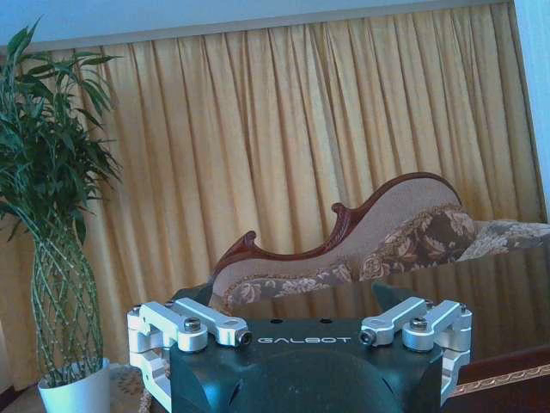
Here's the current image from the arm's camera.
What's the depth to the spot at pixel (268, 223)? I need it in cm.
About 257.6 cm.

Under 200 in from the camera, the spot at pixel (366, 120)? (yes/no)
yes

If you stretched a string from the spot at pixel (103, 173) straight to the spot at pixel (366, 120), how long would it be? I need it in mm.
Looks like 1937 mm.

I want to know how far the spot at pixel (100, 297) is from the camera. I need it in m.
It's about 2.376 m away.

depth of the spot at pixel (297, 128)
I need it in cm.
The depth is 257.4 cm.

